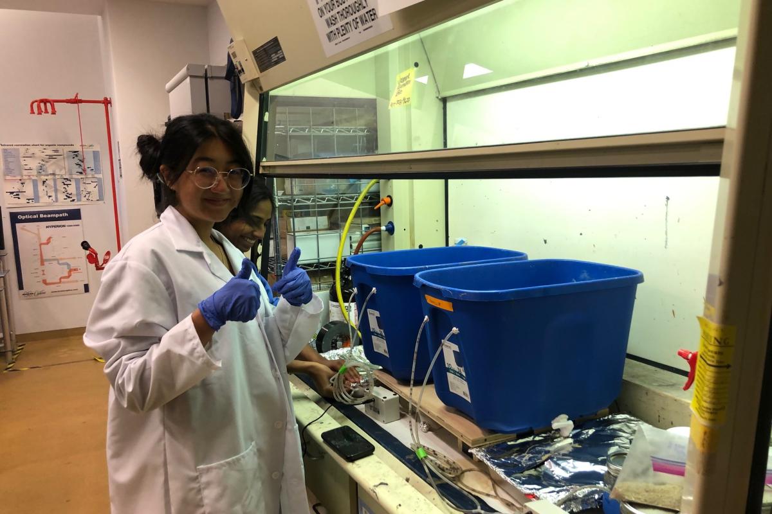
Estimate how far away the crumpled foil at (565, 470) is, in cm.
104.6
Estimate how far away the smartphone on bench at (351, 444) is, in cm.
120.6
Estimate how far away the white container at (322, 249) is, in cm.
228.7
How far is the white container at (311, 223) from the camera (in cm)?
225.4
